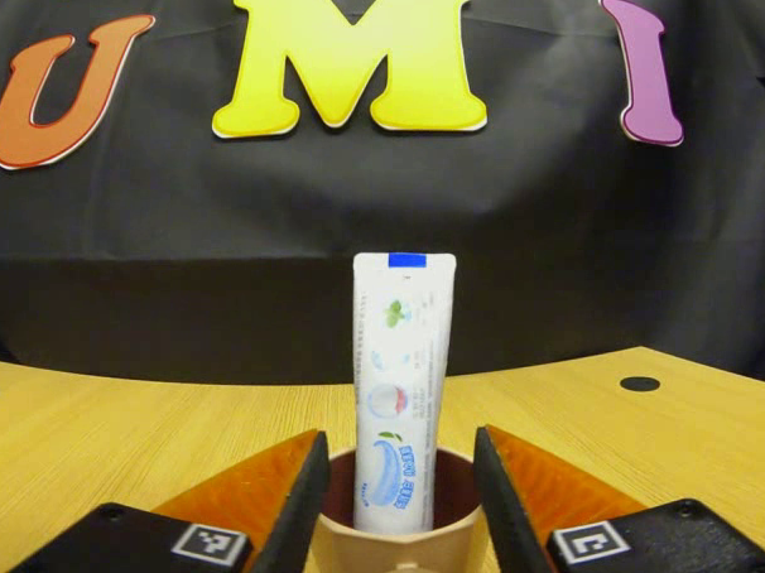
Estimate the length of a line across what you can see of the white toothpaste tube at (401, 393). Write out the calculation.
True size ≈ 2.9 cm
Edge pixels: (355, 393), (441, 393)
Size in pixels = 441 - 355 = 86 px
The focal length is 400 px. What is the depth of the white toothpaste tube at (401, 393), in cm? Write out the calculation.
Depth = focal length · true size / size in pixels = 400 · 2.9 / 86 = 13.5 cm
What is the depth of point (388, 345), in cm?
13.2
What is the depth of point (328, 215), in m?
0.440
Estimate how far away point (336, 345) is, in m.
0.447
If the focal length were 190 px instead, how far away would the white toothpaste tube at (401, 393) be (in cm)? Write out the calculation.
Depth = focal length · true size / size in pixels = 190 · 2.9 / 86 = 6.4 cm
